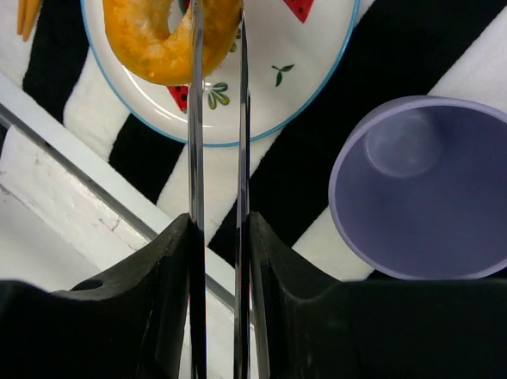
Check: the plate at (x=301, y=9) lies to the left of the end effector?

Nope.

Left of the end effector or right of it, where's the striped cloth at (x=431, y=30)?

right

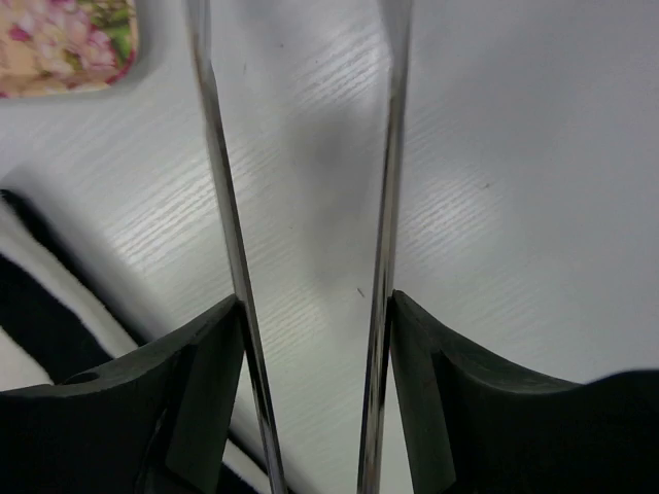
Check: the floral tray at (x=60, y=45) lies to the left of the end effector?

Yep.

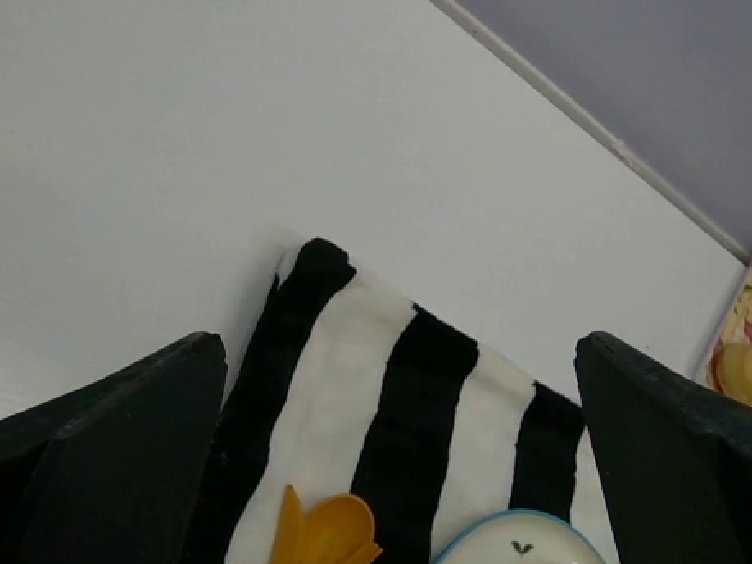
Check: the plate at (x=515, y=548) lies to the left of the end effector?

Nope.

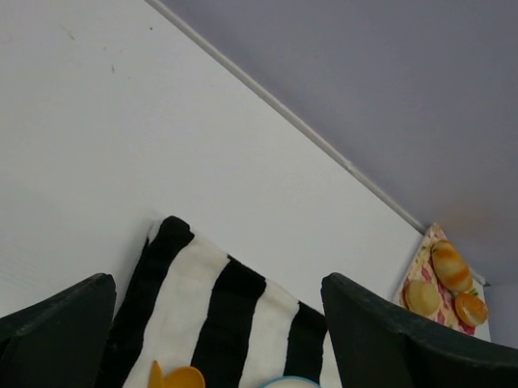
Check: the striped cloth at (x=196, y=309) lies to the left of the end effector?

Yep.

